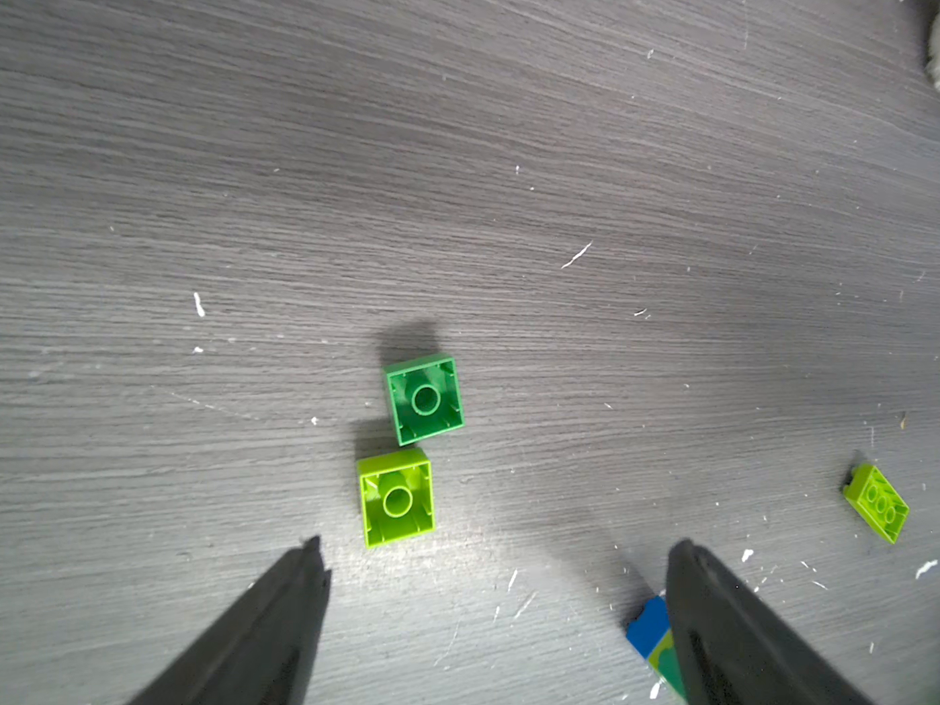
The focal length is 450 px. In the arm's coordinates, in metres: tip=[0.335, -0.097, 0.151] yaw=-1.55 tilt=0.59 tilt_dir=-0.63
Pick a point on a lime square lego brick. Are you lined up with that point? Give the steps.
Lime square lego brick: at (397, 501)
Spot straight below the gripper: (382, 428)
Gap right in the image ≈ 0.004 m
Gap up in the image ≈ -0.029 m
Image right, in the arm's axes = (cos(yaw), sin(yaw)) = (cos(-1.55), sin(-1.55)) = (0.021, -1.000)
Image up, in the arm's axes = (-sin(yaw), cos(yaw)) = (1.000, 0.021)
Move = gap right × image right + gap up × image up = 0.004 × (0.021, -1.000) + (-0.029) × (1.000, 0.021) = (-0.029, -0.005) m
Goal = tip + move = (0.335, -0.097) + (-0.029, -0.005) = (0.306, -0.102) m
Length of the move = √((-0.029)² + (-0.005)²) = 0.029 m
Lined up (within 0.02 m)? 0.029 ≥ 0.02, so no
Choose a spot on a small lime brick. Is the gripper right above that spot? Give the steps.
Small lime brick: at (872, 496)
Spot straight below the gripper: (382, 428)
Gap right in the image ≈ 0.374 m
Gap up in the image ≈ -0.082 m
Image right, in the arm's axes = (cos(yaw), sin(yaw)) = (cos(-1.55), sin(-1.55)) = (0.021, -1.000)
Image up, in the arm's axes = (-sin(yaw), cos(yaw)) = (1.000, 0.021)
Move = gap right × image right + gap up × image up = 0.374 × (0.021, -1.000) + (-0.082) × (1.000, 0.021) = (-0.074, -0.376) m
Goal = tip + move = (0.335, -0.097) + (-0.074, -0.376) = (0.261, -0.473) m
Length of the move = √((-0.074)² + (-0.376)²) = 0.383 m
Lined up (within 0.02 m)? 0.383 ≥ 0.02, so no
